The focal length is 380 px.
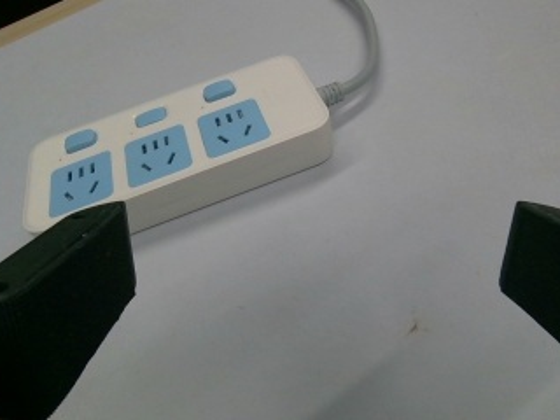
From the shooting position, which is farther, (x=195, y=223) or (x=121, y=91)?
(x=121, y=91)

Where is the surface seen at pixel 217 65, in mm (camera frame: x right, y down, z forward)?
(-46, -108, 285)

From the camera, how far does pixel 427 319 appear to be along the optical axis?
6.24 inches

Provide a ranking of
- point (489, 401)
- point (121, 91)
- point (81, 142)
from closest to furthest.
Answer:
point (489, 401)
point (81, 142)
point (121, 91)

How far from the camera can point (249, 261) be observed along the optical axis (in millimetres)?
189

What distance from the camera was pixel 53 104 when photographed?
29.7 cm

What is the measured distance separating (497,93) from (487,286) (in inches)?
4.87

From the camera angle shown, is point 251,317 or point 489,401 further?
point 251,317

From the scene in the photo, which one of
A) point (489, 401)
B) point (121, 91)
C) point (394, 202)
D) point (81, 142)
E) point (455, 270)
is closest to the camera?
point (489, 401)

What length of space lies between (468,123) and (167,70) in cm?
21.8

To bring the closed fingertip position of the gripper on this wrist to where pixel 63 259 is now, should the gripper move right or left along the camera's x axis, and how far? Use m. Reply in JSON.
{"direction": "left", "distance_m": 0.051}

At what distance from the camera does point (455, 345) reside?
151 millimetres

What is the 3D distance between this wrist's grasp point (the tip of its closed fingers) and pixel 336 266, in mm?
70

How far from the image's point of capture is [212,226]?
20.5 centimetres

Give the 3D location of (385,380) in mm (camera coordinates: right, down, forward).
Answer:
(42, 68, 149)

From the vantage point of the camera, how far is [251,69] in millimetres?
227

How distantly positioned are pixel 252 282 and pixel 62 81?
252 mm

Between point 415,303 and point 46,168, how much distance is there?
0.668ft

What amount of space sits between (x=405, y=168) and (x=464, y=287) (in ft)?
0.229

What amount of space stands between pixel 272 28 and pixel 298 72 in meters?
0.104

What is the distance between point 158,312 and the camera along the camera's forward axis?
0.184 metres

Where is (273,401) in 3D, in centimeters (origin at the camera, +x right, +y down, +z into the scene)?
(-0.2, 7.7, 15.3)

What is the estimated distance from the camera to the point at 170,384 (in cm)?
16.4

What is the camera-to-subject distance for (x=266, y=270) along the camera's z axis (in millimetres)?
185

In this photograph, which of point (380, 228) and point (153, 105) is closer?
point (380, 228)

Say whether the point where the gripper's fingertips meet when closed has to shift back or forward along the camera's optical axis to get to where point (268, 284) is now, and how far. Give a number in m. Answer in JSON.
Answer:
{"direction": "forward", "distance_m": 0.068}

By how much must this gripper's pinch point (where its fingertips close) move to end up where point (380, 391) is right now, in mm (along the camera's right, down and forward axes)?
(27, 64, 34)
